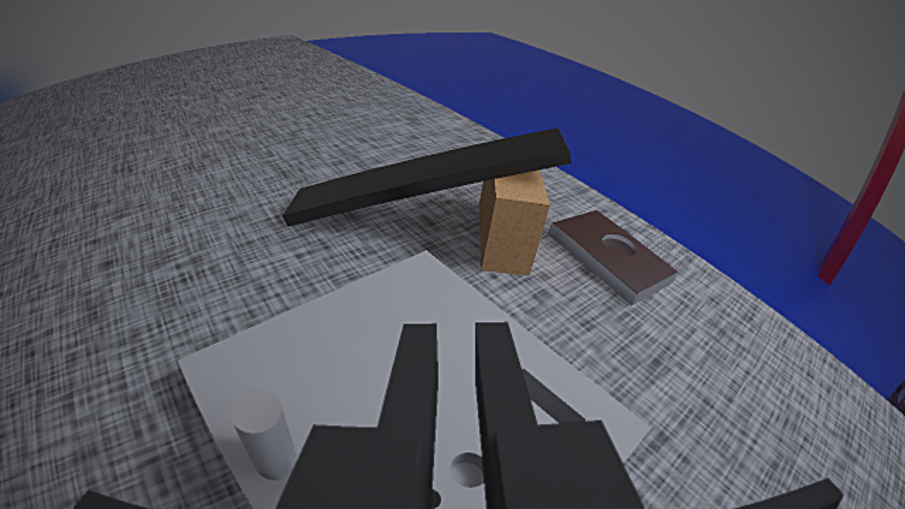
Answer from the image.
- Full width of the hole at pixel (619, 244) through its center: 3cm
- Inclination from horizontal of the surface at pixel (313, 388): 0°
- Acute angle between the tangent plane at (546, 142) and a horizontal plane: 22°
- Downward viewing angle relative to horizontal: 37°
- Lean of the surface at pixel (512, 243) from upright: 0°
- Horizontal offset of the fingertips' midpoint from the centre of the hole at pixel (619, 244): 24cm
